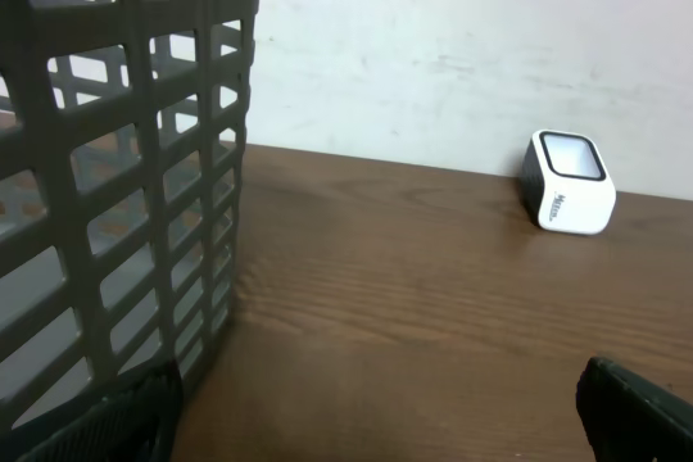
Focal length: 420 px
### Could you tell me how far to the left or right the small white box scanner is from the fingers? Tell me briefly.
8.5 inches to the right, more or less.

